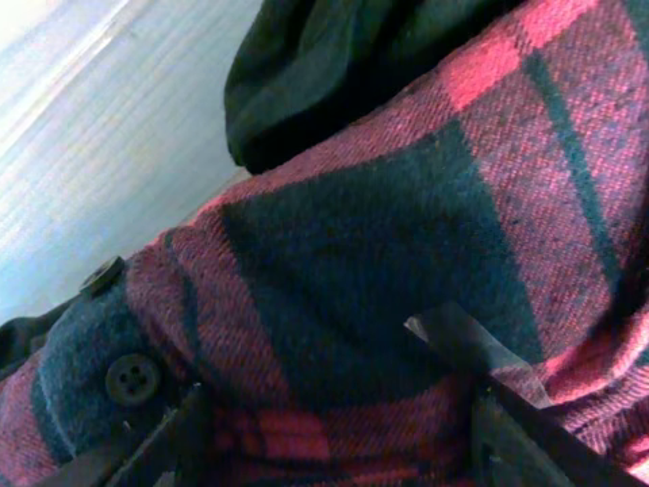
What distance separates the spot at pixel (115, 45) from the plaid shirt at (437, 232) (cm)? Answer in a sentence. Measured in 3D, the distance from the spot at pixel (115, 45) to the plaid shirt at (437, 232) is 17.3 cm.
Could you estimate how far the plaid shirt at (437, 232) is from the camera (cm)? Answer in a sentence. The distance from the camera to the plaid shirt at (437, 232) is 8.1 cm.
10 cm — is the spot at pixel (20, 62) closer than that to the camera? No
